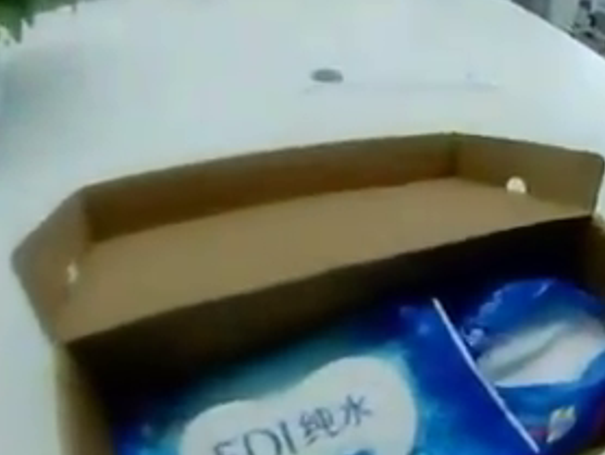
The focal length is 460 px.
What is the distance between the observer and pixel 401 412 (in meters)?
0.19

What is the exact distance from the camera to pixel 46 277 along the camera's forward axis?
182 millimetres

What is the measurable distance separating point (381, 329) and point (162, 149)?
0.29 metres

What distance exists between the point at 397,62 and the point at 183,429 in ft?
1.82

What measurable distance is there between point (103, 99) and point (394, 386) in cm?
47.3

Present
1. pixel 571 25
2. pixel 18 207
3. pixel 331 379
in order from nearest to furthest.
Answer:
pixel 331 379 < pixel 18 207 < pixel 571 25

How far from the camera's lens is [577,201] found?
0.836 ft

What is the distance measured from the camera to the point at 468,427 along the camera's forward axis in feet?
0.61

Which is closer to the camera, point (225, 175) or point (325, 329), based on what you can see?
point (325, 329)

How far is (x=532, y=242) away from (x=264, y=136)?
0.28 metres

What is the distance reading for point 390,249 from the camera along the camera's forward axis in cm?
21.3

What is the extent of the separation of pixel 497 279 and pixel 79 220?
0.844ft

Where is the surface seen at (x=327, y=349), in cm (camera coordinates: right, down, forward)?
(1.1, 5.8, 21.3)

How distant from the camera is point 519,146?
31.0 centimetres

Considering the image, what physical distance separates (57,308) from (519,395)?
0.719 feet

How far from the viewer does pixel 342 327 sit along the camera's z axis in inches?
8.58

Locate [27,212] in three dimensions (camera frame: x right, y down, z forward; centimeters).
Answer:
(-24.5, -2.2, 35.5)

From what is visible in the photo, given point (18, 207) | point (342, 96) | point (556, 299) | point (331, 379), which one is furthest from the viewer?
point (342, 96)

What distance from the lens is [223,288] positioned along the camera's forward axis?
0.19 meters

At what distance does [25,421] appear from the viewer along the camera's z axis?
8.72 inches

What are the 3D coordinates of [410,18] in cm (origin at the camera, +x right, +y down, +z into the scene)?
(18.4, -39.7, 78.3)

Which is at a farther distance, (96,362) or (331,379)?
(331,379)

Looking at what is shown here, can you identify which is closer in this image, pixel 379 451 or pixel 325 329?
pixel 379 451
